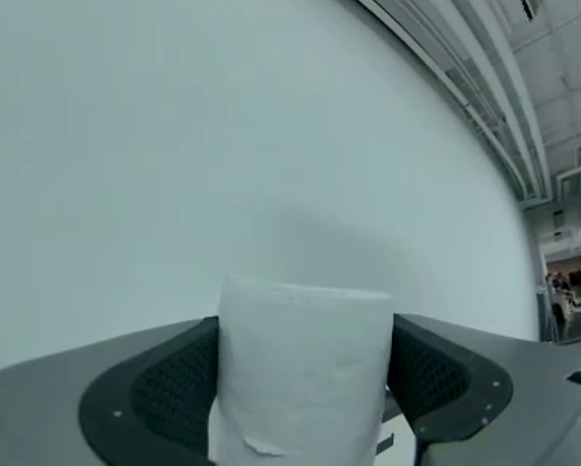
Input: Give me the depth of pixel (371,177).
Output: 0.54 m
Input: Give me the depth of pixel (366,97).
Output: 0.63 m
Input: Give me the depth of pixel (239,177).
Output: 0.35 m
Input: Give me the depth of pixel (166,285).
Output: 0.27 m
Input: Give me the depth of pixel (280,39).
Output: 0.48 m
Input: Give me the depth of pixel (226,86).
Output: 0.37 m
